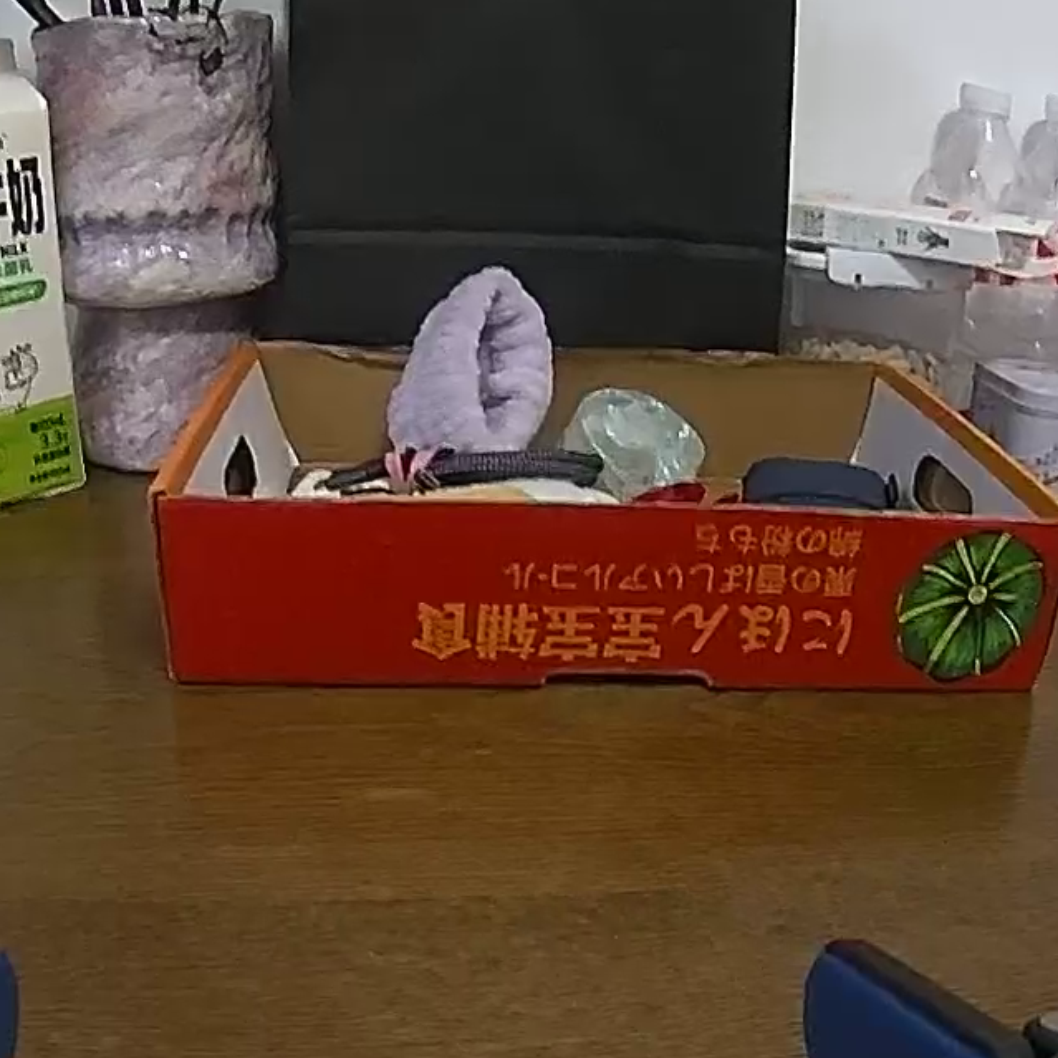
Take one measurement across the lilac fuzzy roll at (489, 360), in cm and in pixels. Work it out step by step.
Actual size ≈ 6.5 cm
Edge pixels: (410, 355), (552, 364)
Size in the image = √((552 - 410)² + (364 - 355)²) = 142 px
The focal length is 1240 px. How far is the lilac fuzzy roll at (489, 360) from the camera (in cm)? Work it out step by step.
Distance = focal length × actual size / size in the image = 1240 × 6.5 / 142 = 56.8 cm
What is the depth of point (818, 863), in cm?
34.0
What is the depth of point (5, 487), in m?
0.595
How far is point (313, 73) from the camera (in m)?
0.555
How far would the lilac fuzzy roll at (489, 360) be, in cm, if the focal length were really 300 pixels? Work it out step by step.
Distance = focal length × actual size / size in the image = 300 × 6.5 / 142 = 13.7 cm
